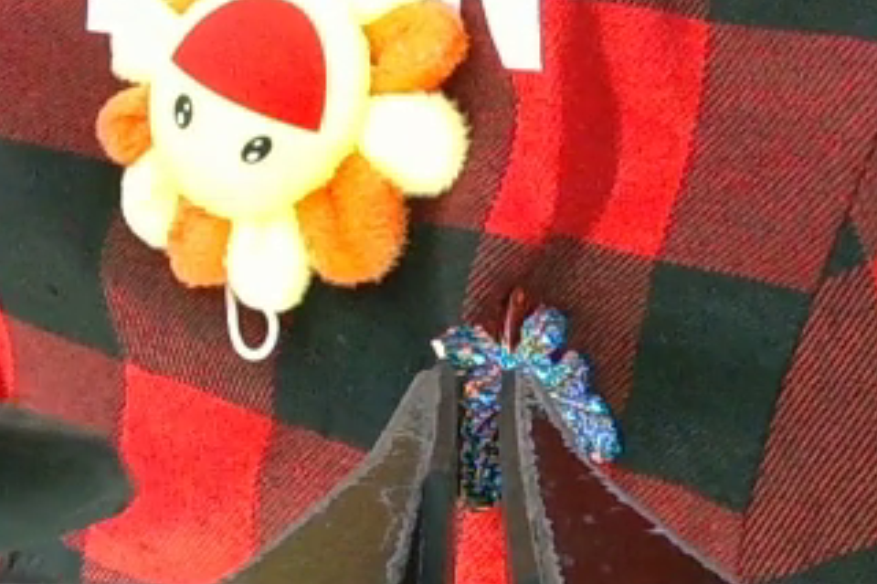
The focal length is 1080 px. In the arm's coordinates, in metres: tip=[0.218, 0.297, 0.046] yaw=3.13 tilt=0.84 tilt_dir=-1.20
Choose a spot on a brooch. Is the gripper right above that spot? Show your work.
Brooch: pixel (480, 407)
Spot straight below the gripper: (482, 396)
Gap right in the image ≈ 0.003 m
Gap up in the image ≈ 0.001 m
Image right, in the arm's axes = (cos(yaw), sin(yaw)) = (cos(3.13), sin(3.13)) = (-1.000, 0.012)
Image up, in the arm's axes = (-sin(yaw), cos(yaw)) = (-0.012, -1.000)
Move = gap right * image right + gap up * image up = 0.003 * (-1.000, 0.012) + 0.001 * (-0.012, -1.000) = (-0.003, -0.001) m
New position = tip + move = (0.218, 0.297) + (-0.003, -0.001) = (0.215, 0.296) m
Length of the move = sqrt((-0.003)^2 + (-0.001)^2) = 0.003 m
Lined up (within 0.02 m)? 0.003 < 0.02, so yes
